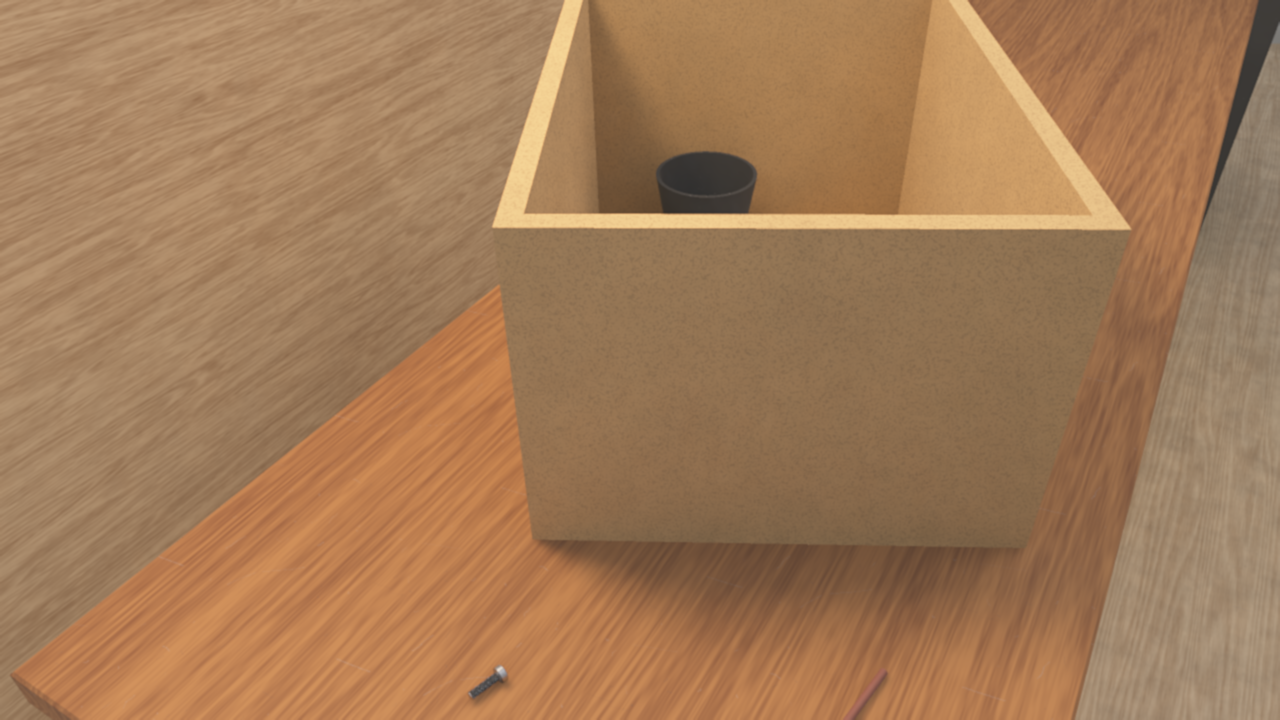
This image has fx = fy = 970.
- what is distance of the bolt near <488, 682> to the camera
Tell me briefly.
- Maybe 0.511 meters.
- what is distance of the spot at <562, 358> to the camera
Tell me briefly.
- Maybe 0.512 meters.
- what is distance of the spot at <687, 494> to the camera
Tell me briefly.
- Maybe 0.570 meters.
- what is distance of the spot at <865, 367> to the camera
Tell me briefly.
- Maybe 0.507 meters.
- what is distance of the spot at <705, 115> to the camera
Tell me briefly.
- Maybe 0.834 meters.
